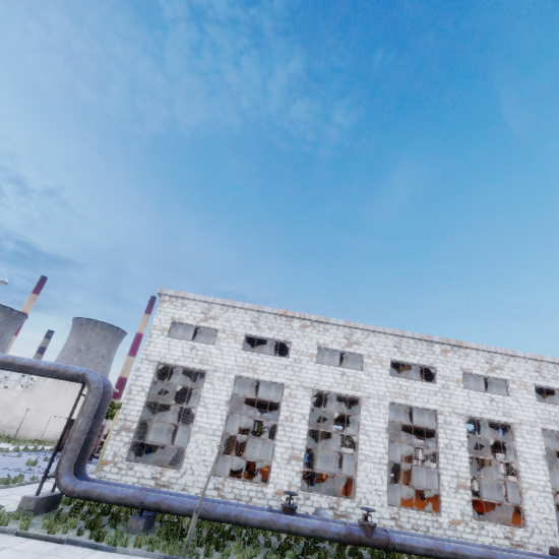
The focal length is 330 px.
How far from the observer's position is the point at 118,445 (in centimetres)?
1666

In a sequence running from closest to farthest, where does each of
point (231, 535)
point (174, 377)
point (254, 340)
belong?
point (231, 535), point (174, 377), point (254, 340)

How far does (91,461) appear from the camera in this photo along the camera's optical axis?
28912 mm

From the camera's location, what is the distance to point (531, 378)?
757 inches

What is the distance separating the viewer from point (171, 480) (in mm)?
16014

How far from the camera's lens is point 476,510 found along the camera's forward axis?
19529 mm

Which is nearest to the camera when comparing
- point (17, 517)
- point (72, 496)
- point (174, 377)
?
point (17, 517)

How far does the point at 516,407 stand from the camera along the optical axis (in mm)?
18390

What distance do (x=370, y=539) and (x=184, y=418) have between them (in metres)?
22.3

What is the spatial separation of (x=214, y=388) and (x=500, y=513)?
1864 cm

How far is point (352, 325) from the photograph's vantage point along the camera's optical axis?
20.0 metres

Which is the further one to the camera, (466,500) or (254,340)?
(254,340)

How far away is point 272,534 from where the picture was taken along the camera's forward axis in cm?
1410

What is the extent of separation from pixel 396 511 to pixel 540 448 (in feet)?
30.3

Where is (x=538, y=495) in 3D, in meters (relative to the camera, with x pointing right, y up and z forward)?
(13.84, -11.67, 16.27)

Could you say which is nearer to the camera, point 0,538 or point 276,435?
point 0,538

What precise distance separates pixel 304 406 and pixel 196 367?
6.54 m

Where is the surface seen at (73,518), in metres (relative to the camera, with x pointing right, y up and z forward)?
(-7.10, -8.37, 11.16)

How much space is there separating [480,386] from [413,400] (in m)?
14.5

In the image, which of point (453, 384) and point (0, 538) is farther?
point (453, 384)

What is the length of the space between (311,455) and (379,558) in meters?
22.3

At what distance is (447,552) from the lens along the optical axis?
11491 millimetres

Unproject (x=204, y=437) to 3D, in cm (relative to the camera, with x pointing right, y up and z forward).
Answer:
(-392, -850, 1699)
